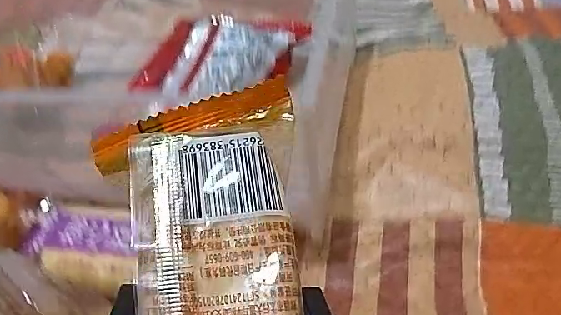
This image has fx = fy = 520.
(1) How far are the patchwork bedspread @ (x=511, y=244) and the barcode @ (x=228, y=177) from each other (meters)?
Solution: about 0.157 m
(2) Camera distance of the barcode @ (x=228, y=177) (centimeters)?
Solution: about 10.7 cm
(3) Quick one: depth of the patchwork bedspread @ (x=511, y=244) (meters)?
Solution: about 0.197 m
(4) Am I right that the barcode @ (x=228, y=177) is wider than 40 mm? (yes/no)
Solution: no
